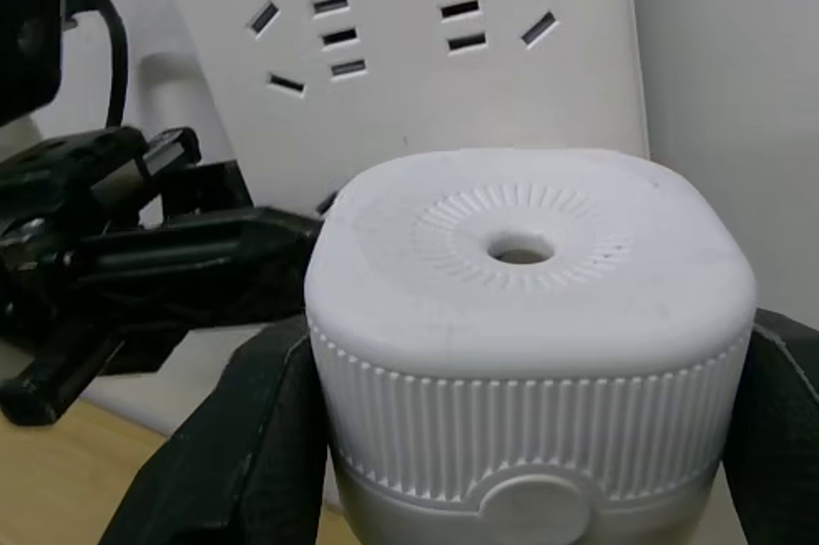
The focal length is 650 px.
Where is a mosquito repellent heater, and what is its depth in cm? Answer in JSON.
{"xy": [530, 341], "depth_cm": 6.7}
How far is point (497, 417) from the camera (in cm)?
6.9
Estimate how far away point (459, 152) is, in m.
0.110
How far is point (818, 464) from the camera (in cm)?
6.7
